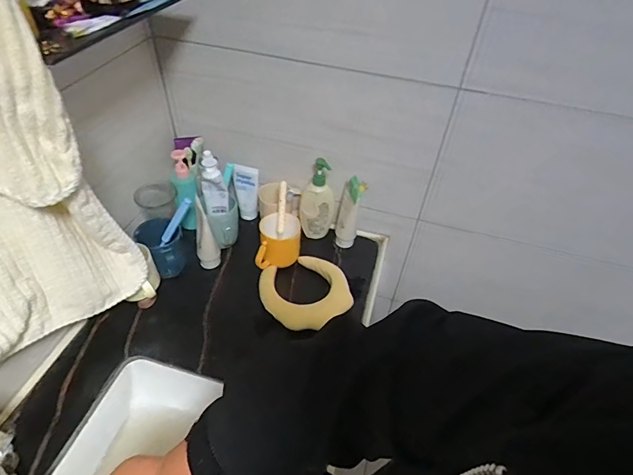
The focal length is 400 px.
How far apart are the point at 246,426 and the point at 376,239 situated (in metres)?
0.489

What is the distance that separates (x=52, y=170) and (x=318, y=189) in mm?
491

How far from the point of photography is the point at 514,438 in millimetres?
286

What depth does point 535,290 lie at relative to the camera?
3.160 feet

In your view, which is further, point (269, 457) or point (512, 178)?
point (512, 178)

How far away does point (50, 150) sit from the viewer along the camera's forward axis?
1.494ft

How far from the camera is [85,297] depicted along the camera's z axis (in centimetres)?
63.8

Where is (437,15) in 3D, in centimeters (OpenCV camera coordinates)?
(19.8, -36.5, 66.3)

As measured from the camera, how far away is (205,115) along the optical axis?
877 millimetres

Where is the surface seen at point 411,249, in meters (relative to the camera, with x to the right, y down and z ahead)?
(0.225, 0.030, 0.961)

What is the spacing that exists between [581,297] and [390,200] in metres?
0.503

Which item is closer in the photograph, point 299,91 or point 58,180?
point 58,180

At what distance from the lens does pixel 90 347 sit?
69.7 cm

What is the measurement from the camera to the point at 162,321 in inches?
32.83

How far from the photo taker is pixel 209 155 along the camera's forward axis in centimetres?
85.5

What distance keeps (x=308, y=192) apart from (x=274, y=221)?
9.4 centimetres

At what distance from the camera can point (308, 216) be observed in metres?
0.890

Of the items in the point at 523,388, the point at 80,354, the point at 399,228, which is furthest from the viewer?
the point at 399,228

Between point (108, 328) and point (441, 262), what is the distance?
2.363 ft

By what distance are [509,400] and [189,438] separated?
0.308m

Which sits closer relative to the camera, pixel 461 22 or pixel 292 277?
pixel 461 22

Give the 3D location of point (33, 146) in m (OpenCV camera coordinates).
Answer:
(-0.310, -0.100, 0.442)

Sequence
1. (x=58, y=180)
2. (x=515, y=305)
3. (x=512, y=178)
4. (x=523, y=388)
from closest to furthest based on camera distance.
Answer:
(x=523, y=388)
(x=58, y=180)
(x=512, y=178)
(x=515, y=305)
